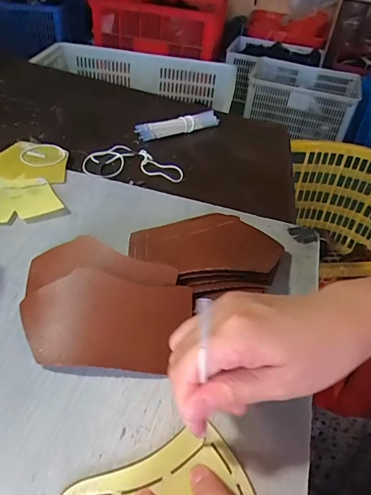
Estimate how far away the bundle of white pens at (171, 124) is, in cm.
60.7
